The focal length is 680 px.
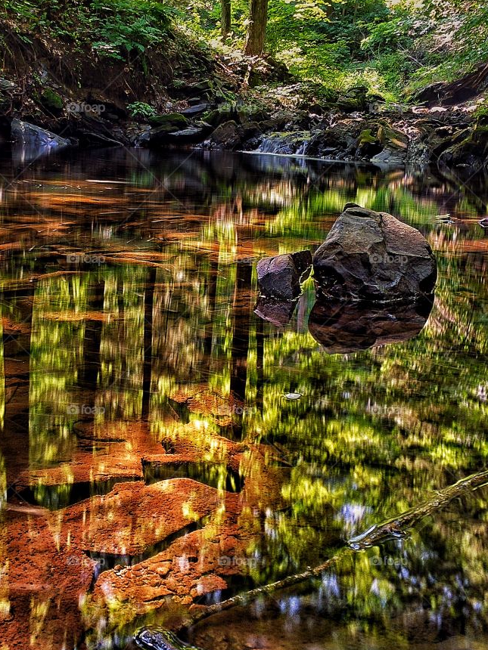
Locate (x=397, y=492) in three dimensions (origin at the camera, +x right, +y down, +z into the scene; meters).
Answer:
(0.60, 0.66, 2.65)

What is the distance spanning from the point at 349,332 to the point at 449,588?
289 centimetres

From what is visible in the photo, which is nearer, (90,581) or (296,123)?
(90,581)

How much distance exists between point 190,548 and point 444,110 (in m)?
29.3

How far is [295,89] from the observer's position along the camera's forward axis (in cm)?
2593

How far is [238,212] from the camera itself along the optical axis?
9614 mm

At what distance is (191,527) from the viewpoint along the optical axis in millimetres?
2343

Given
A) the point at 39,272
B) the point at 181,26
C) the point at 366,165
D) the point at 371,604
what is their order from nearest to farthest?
1. the point at 371,604
2. the point at 39,272
3. the point at 366,165
4. the point at 181,26

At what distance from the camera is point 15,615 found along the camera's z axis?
1.83 meters

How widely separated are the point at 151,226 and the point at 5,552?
6276mm

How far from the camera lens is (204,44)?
81.9 ft

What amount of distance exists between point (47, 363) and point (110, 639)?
2.12 m

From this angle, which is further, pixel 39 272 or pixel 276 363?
pixel 39 272

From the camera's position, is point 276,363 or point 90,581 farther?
point 276,363

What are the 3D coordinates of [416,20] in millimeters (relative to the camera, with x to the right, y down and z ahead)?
(6975, -12309, 28627)

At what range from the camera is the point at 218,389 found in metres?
3.56

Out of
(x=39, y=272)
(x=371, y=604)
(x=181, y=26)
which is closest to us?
(x=371, y=604)

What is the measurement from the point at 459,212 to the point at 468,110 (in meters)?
18.4

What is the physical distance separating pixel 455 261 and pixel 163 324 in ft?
13.2

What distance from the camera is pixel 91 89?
19.3 metres

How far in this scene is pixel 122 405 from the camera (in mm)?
3262

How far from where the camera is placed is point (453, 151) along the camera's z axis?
815 inches

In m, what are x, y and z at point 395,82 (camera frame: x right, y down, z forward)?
(7.89, -12.68, 36.70)
